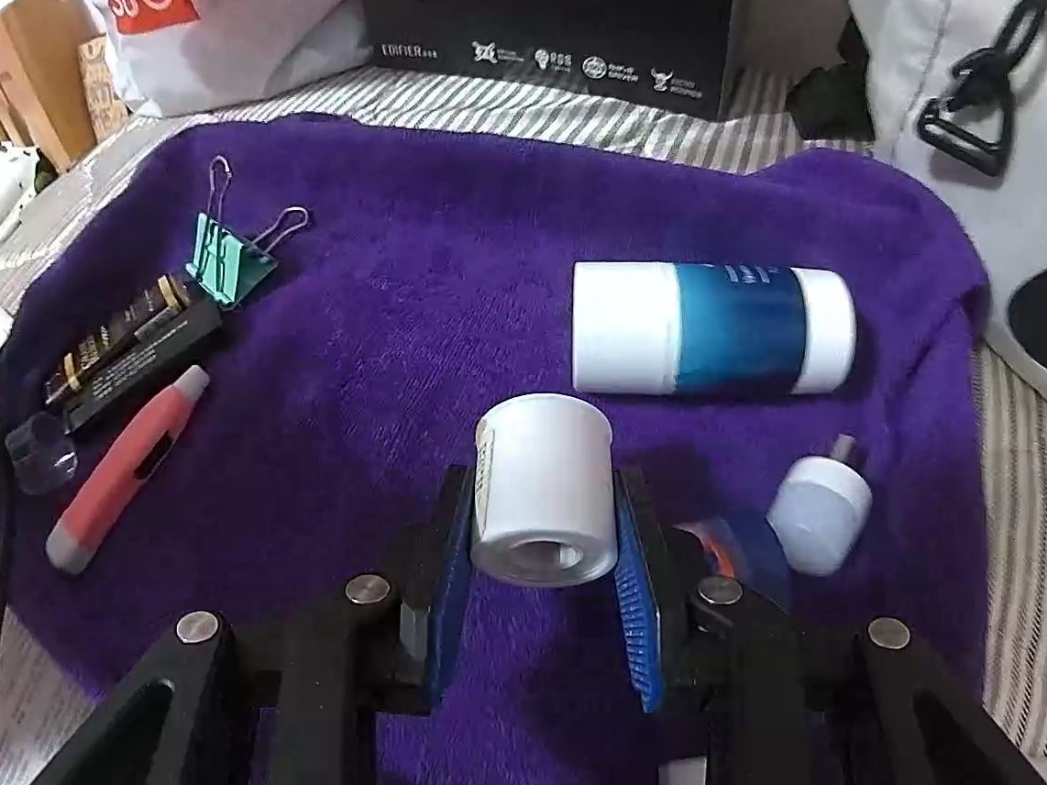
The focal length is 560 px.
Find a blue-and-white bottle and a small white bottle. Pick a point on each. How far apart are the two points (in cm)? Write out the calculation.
Blue-and-white bottle: at (710, 327), depth ≈ 13.6 cm
Small white bottle: at (543, 504), depth ≈ 10.1 cm
Offset across the image ≈ 5.3 cm
Depth offset = 13.6 − 10.1 = 3.5 cm
Straight-line distance = √(offset across the image² + depth offset²) = √(5.3² + 3.5²) = 6.4 cm
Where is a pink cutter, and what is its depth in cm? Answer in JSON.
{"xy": [121, 468], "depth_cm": 14.1}
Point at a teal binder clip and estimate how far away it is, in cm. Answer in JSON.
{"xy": [226, 257], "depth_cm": 18.9}
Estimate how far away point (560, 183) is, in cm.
18.6
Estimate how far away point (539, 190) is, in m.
0.19
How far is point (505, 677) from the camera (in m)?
0.12
